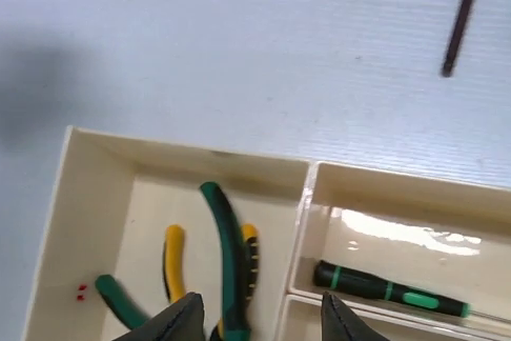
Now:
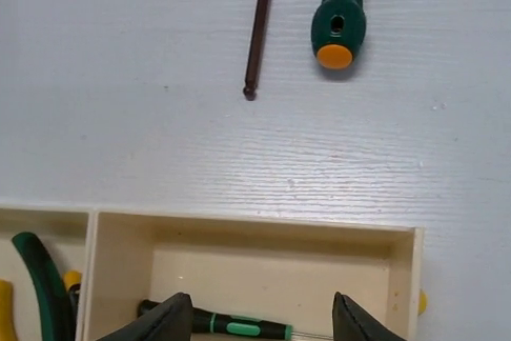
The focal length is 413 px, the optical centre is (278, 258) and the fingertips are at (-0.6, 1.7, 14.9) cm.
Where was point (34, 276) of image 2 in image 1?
[220, 224]
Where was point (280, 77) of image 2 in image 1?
[481, 56]
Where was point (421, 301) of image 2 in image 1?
out of view
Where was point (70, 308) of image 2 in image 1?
[247, 260]
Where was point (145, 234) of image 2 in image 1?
[329, 197]
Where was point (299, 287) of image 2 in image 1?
[479, 267]
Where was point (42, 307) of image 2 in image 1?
[225, 256]
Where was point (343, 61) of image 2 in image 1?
out of view
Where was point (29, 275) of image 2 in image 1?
[215, 223]
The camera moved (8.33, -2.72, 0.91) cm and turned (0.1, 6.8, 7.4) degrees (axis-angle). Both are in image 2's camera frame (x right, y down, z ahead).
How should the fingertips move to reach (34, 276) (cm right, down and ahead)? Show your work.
Match in image 1: (220, 224)
Lens distortion: small
With the camera's turn undone = (220, 224) rotated by (-0.1, -6.8, -7.4) degrees = (165, 235)
Shift in x = 165 - 34 = 131 px
Pixels from centre = 165 - 278 = -113 px
Depth = (focal length * move right - pixels from centre * move ahead) / shift = (413 * 8.33 - (-113) * 0.91) / 131 = (3440.29 - (-102.83)) / 131 = 3543.12 / 131 = 27.0 cm
Right of the camera ≈ -16.2 cm
Down from the camera ≈ 1.2 cm
From the fingertips = (right, down, depth) - fingertips = (-16.2, 1.2, 27.0) - (-0.6, 1.7, 14.9) = (-15.6, -0.5, 12.1) cm
Between the fingers? no
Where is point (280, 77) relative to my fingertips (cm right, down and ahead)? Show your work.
Match in image 1: (481, 56)
Lens distortion: small
With the camera's turn undone = (481, 56) rotated by (-0.1, -6.8, -7.4) degrees = (397, 46)
Shift in x = 397 - 280 = 117 px
Pixels from centre = 397 - 278 = 119 px
Depth = (focal length * move right - pixels from centre * move ahead) / shift = (413 * 8.33 - 119 * 0.91) / 117 = (3440.29 - 108.29) / 117 = 3332 / 117 = 28.5 cm
Right of the camera = (x - centre x) * depth / focal length = (280 - 278) * 28.5 / 413 = 0.1 cm
Down from the camera = (y - centre y) * depth / focal length = (77 - 258) * 28.5 / 413 = -12.5 cm
From the fingertips = (right, down, depth) - fingertips = (0.1, -12.5, 28.5) - (-0.6, 1.7, 14.9) = (0.7, -14.2, 13.6) cm
Between the fingers? no
